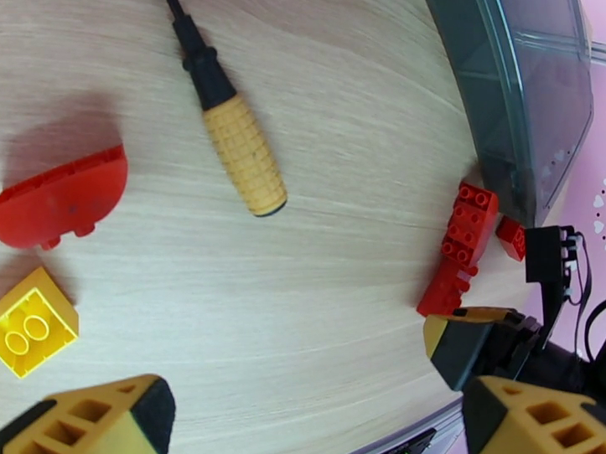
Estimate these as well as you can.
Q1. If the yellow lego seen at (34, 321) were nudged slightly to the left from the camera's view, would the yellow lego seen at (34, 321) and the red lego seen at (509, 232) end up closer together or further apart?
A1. Further apart

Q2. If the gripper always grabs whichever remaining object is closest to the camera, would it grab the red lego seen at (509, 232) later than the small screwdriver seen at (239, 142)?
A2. Yes

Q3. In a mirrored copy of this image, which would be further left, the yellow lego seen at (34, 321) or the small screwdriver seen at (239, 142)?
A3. The small screwdriver

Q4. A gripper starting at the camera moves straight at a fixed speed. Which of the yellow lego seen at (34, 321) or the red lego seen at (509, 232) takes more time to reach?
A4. The red lego

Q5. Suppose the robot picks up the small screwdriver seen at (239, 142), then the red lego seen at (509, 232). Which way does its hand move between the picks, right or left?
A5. Right

